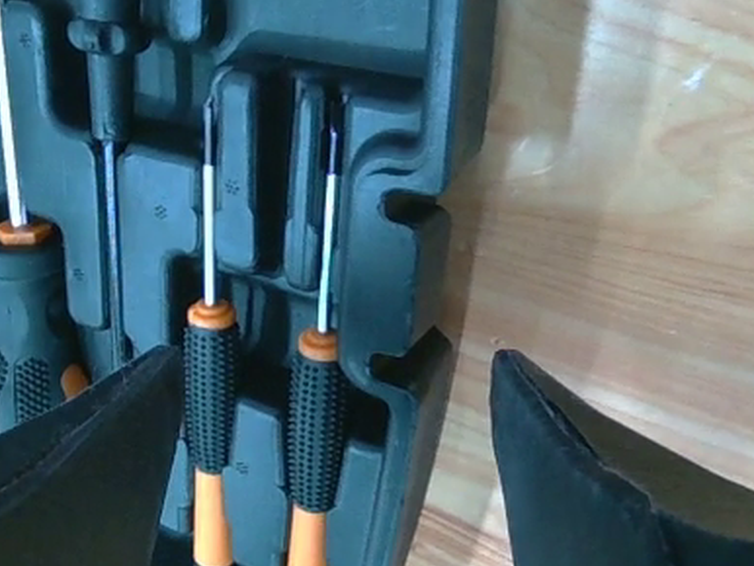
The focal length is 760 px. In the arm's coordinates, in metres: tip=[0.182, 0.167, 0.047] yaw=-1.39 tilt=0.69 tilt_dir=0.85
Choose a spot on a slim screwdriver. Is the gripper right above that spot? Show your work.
Slim screwdriver: pixel (319, 385)
Where the gripper would land: (338, 364)
Error right in the image ≈ -0.009 m
Error up in the image ≈ -0.009 m
Image right, in the arm's axes = (cos(yaw), sin(yaw)) = (cos(-1.39), sin(-1.39)) = (0.180, -0.984)
Image up, in the arm's axes = (-sin(yaw), cos(yaw)) = (0.984, 0.180)
Move = error right × image right + error up × image up = -0.009 × (0.180, -0.984) + (-0.009) × (0.984, 0.180) = (-0.010, 0.007) m
Goal = tip + move = (0.182, 0.167) + (-0.010, 0.007) = (0.172, 0.174) m
Length of the move = √((-0.010)² + 0.007²) = 0.012 m
Lined up (within 0.02 m)? 0.012 < 0.02, so yes
